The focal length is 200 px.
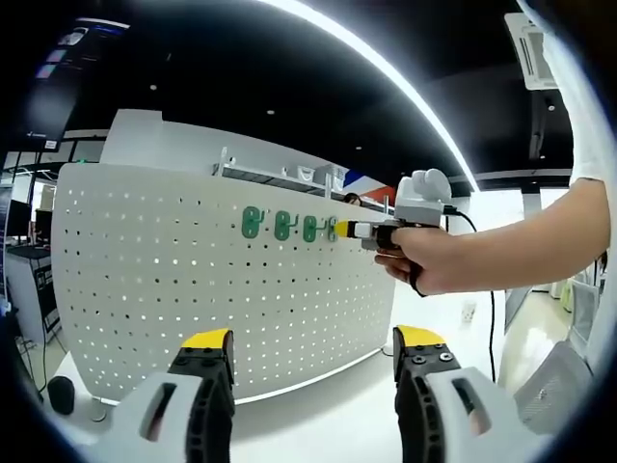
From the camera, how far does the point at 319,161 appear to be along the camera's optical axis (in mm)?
3526

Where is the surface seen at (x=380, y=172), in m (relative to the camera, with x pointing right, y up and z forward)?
(1.473, 1.349, 4.030)

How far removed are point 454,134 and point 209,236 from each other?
12.465 ft

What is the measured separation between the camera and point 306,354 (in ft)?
1.104

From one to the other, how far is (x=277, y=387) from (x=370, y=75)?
2.612 metres

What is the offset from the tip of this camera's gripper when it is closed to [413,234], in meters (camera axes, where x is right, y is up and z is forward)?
(0.121, 0.051, 0.093)

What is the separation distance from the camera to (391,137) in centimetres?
288.8

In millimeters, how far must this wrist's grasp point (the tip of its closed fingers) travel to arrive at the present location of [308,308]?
226

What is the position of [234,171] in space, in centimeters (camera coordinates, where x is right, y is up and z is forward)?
(-88.4, 74.4, 216.7)

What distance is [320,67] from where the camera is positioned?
162.1 centimetres

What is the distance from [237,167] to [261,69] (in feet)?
3.825

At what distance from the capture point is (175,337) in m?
0.207

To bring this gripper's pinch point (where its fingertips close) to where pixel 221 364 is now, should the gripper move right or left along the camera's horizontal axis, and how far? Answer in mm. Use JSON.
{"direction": "left", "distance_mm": 38}

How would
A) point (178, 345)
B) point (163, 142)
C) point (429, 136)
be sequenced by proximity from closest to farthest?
1. point (178, 345)
2. point (163, 142)
3. point (429, 136)

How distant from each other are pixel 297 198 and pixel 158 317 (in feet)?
0.896

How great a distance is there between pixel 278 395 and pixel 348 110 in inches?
114.21

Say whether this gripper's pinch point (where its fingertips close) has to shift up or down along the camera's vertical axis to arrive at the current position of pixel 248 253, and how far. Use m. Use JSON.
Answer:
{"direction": "up", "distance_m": 0.026}

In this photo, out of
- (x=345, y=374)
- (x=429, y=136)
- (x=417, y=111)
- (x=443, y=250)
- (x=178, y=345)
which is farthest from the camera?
(x=429, y=136)

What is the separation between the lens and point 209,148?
2.392 metres

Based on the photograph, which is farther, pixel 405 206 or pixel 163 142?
pixel 163 142

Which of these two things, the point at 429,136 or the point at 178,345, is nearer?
the point at 178,345

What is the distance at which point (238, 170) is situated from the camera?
215.4 cm

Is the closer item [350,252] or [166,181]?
[166,181]

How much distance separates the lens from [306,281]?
33.3cm

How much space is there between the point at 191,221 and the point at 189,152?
8.900 feet

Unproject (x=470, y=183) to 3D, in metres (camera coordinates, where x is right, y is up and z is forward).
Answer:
(3.974, 1.288, 3.804)

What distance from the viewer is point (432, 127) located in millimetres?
2472
